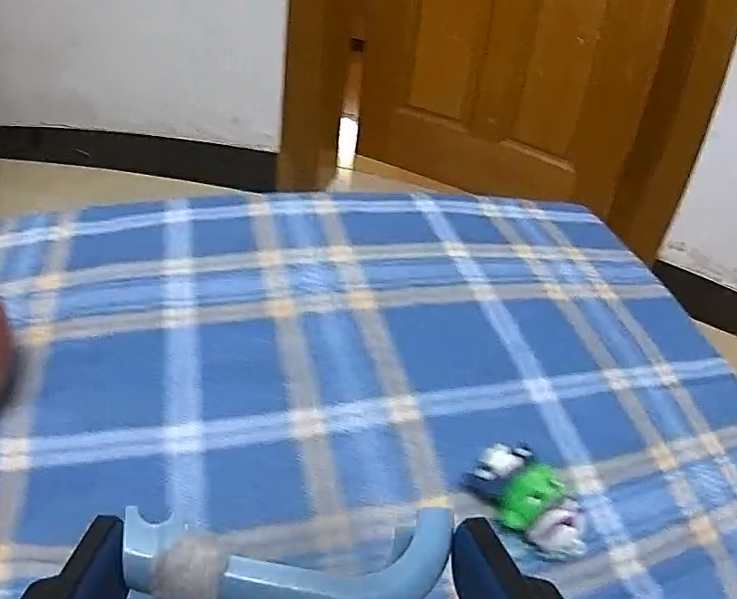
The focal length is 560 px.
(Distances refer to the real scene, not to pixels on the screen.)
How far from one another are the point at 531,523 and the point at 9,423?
0.195 m

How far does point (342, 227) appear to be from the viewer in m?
0.316

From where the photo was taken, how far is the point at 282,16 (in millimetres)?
1171

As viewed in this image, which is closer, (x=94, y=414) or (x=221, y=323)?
(x=94, y=414)

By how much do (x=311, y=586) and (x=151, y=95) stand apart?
1.509 m

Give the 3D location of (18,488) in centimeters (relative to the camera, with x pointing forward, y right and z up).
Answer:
(15.6, -12.0, -6.3)

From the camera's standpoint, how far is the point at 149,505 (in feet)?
0.538

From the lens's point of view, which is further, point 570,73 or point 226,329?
point 570,73

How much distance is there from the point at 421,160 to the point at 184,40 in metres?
0.761

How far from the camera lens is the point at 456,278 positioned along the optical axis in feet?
0.964

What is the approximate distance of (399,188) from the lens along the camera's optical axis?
5.218 ft

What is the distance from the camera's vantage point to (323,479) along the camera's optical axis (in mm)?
184

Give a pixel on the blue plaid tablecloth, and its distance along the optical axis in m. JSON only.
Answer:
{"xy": [305, 343], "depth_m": 0.237}

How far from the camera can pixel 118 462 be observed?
174 mm

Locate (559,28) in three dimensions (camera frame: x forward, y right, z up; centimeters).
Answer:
(127.2, 50.7, 71.2)

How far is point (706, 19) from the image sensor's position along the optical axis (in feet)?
3.039

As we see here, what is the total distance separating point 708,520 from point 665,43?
52.97 inches
